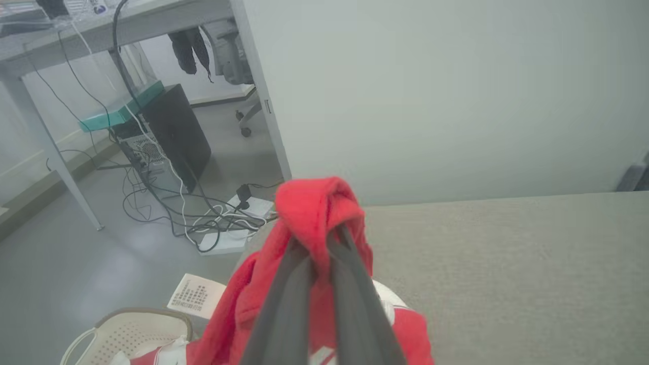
1. Camera-to-pale wall at <436, 91> range? No need to be exact.
I'd say 578 millimetres.
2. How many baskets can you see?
I can see one basket.
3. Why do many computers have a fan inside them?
A fan moves air through the computer to keep its parts from overheating.
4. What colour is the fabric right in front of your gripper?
Mostly red
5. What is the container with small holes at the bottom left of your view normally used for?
Holding laundry or other items
